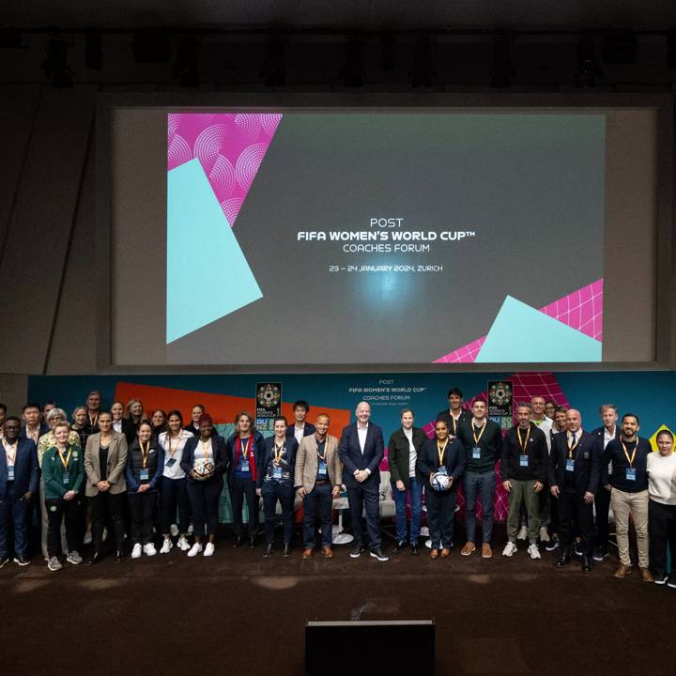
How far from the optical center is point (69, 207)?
657 centimetres

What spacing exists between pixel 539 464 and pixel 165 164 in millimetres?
4605

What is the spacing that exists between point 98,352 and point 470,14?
487cm

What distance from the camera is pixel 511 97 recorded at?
18.2 ft

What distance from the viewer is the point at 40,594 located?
186 inches

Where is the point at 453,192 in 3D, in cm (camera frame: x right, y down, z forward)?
(113, -141, 563)

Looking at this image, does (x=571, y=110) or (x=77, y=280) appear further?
(x=77, y=280)

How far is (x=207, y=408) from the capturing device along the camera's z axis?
6.42 m

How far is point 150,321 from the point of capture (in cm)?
564

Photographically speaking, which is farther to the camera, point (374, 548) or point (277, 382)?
point (277, 382)

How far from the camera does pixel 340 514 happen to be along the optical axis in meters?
6.00

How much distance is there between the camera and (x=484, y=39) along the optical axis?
6.16 meters

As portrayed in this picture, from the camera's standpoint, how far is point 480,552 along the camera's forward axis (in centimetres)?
558

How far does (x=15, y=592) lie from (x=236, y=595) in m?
1.83

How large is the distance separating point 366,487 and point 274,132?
3.55 meters

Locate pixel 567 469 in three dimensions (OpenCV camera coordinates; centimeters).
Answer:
(212, 122, 533)

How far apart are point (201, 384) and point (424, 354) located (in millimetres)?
2509

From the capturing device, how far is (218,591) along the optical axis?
4.76 meters

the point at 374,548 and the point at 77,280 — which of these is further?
the point at 77,280

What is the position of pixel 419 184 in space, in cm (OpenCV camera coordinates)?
(79, -150, 563)

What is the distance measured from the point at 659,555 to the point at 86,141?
7110 mm
